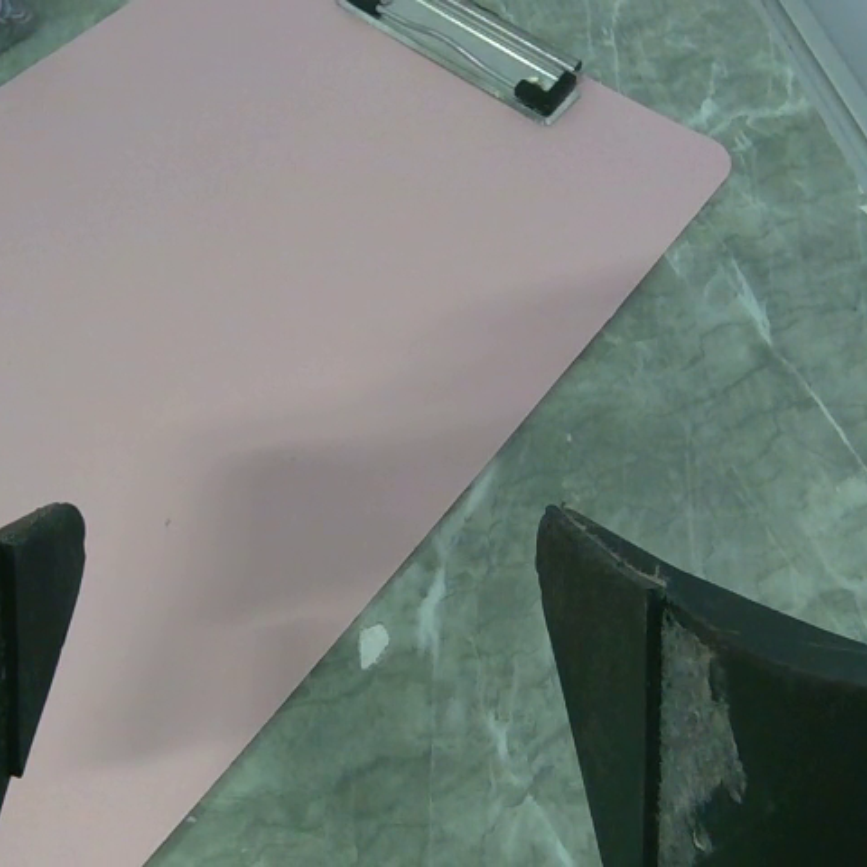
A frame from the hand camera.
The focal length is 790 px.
What advance is still needed to bring the fingertips level with the pink clipboard at pixel (x=203, y=302) in m? Answer in a sentence.
Answer:
The approach-axis offset between the TCP and the pink clipboard at pixel (x=203, y=302) is 0.102 metres.
How far does the pink clipboard at pixel (x=203, y=302) sit to either side of the jaws in m? Answer in a sentence.
Answer:
The TCP must translate sideways to align with the pink clipboard at pixel (x=203, y=302), by 0.036 metres to the left.
